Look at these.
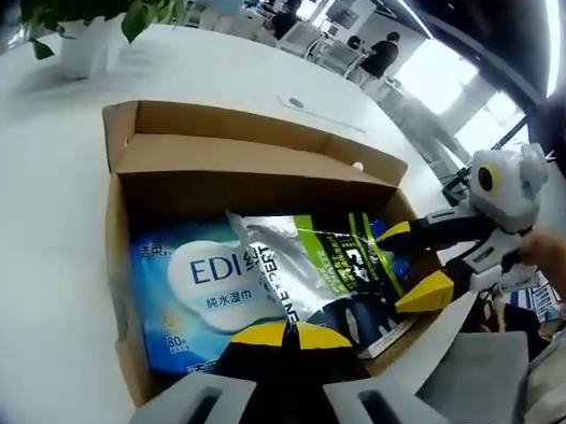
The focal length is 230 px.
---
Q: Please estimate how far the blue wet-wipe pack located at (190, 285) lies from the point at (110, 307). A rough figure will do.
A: ~8 cm
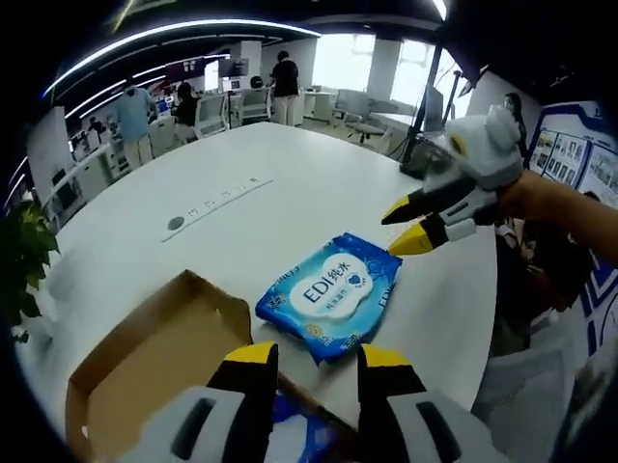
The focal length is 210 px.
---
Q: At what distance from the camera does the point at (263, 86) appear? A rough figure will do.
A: ~206 cm
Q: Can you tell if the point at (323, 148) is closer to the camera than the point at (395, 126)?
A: yes
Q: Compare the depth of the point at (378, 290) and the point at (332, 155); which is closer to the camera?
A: the point at (378, 290)
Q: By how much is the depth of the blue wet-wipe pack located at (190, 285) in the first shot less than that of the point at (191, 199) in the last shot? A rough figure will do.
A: 25 cm
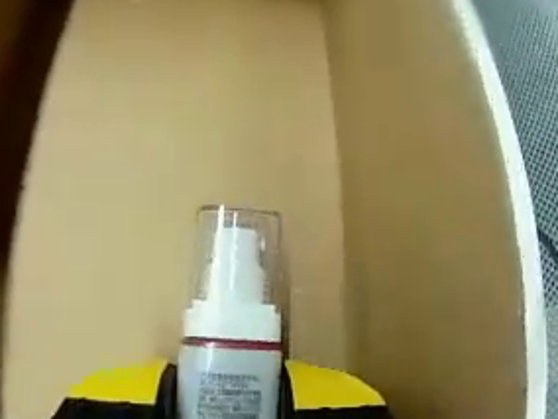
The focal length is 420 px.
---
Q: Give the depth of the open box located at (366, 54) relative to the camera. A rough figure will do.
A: ~14 cm
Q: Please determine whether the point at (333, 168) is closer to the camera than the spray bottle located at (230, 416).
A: no
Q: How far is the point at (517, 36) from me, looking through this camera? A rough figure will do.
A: ~25 cm
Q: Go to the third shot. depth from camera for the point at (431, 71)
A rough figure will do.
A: ~10 cm
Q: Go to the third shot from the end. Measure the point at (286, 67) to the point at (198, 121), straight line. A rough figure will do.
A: ~60 cm
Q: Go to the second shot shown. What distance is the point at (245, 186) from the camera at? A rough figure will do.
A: ~44 cm
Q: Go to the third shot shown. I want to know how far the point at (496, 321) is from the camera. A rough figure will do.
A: ~8 cm
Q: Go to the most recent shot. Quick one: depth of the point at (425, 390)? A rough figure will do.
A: ~10 cm
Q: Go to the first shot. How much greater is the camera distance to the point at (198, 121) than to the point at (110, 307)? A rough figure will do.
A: ~12 cm
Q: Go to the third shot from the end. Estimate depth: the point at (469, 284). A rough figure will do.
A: ~12 cm
